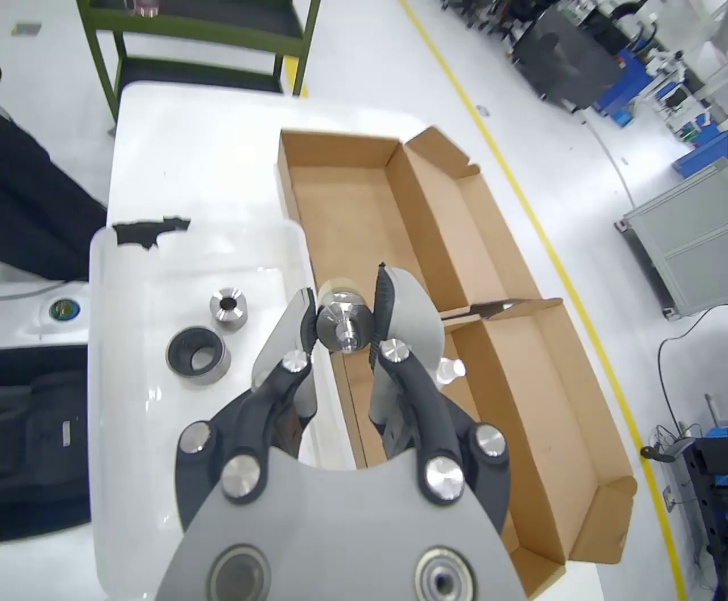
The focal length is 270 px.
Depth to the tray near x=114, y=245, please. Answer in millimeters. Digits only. 259
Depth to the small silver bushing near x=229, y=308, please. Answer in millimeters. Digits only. 310
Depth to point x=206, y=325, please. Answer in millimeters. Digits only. 334
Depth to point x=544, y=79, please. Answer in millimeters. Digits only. 2486
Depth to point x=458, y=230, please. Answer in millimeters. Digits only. 471
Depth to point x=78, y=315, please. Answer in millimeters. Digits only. 476
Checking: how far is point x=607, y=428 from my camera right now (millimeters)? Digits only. 424
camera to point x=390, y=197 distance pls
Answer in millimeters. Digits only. 499
